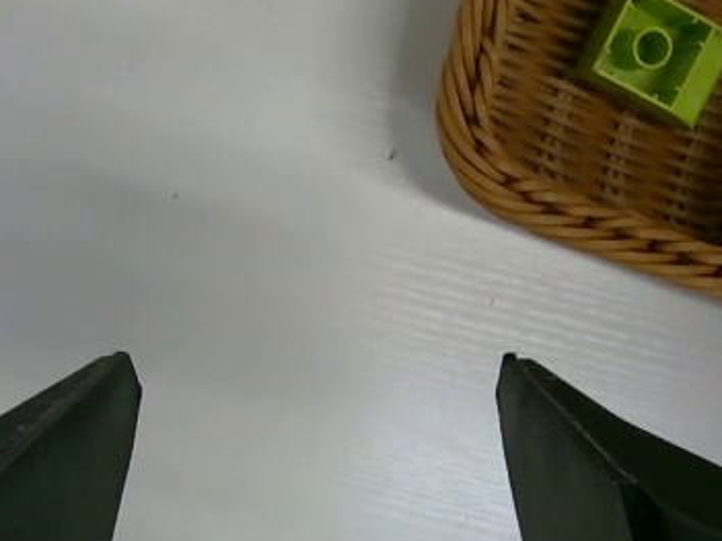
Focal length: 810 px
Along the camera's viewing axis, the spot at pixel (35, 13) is twenty-eight centimetres out.
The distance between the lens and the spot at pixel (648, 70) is twenty-seven centimetres.
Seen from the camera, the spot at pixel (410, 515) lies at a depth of thirty-two centimetres.
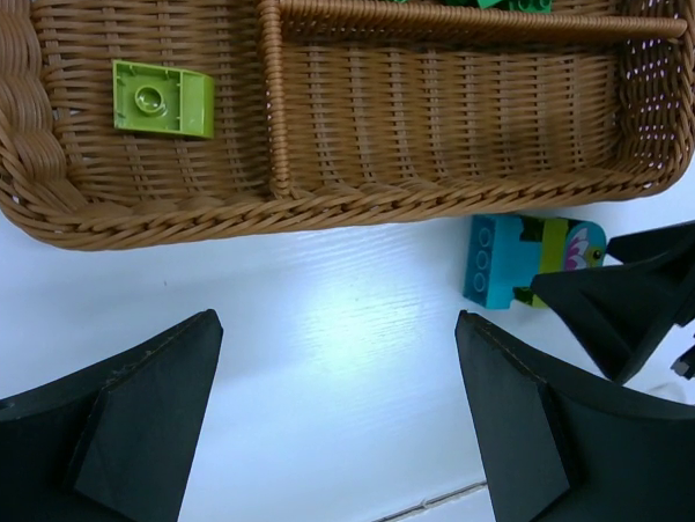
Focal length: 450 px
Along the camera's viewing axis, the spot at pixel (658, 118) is thirty centimetres out.
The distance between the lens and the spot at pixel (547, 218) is thirty-one centimetres.
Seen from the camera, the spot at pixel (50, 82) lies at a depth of twenty-three centimetres.
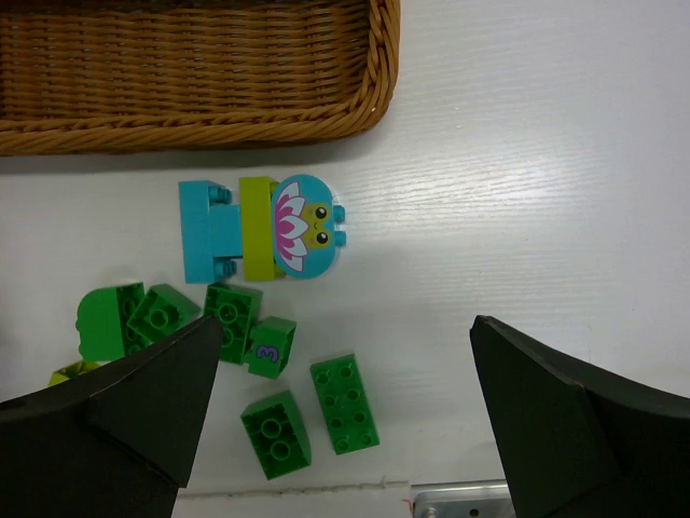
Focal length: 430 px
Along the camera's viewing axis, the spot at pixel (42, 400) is eight centimetres out.
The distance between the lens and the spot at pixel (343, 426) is twenty-eight centimetres.
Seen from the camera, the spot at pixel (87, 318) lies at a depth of twenty-seven centimetres.
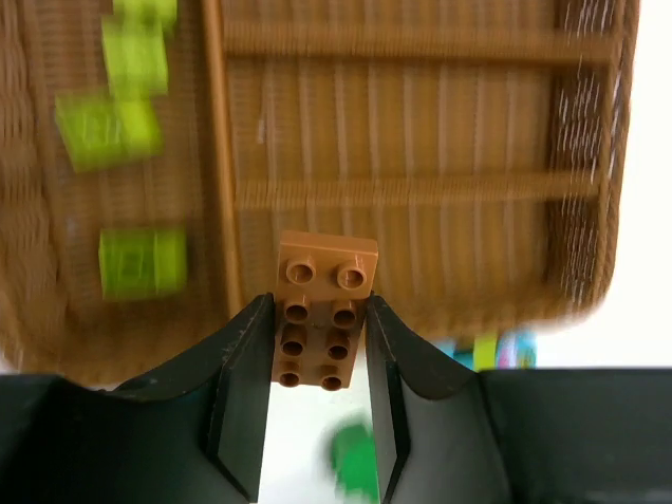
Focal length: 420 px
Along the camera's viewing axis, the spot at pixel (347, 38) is twenty-three centimetres out.
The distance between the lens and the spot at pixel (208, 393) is seven centimetres.
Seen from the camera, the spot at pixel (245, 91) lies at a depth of twenty-seven centimetres.
